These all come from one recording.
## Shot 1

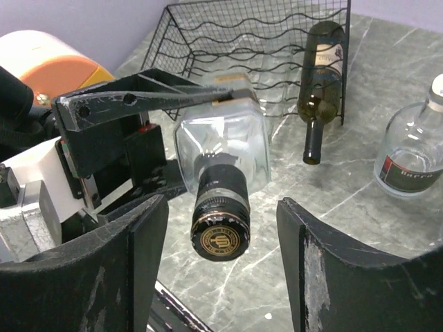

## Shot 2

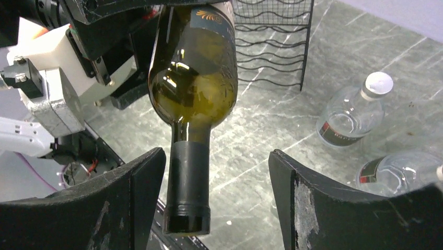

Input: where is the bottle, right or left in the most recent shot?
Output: Right
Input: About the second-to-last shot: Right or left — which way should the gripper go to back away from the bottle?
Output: Left
